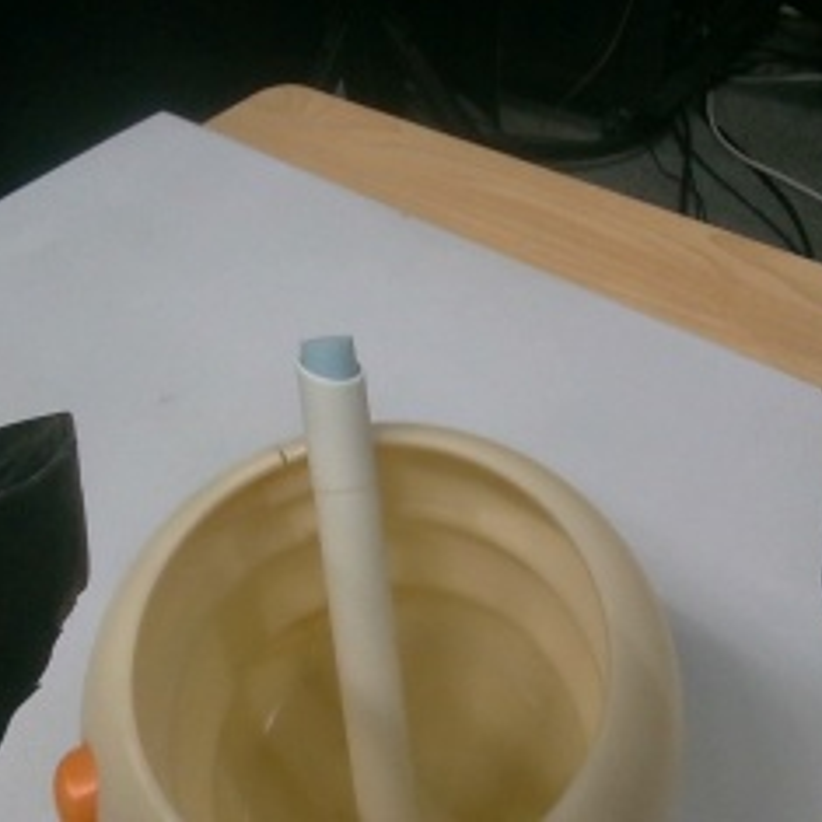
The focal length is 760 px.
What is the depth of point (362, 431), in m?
0.14
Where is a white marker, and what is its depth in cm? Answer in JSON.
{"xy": [334, 390], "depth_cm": 13.7}
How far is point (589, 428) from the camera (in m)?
0.27
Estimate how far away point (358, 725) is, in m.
0.15
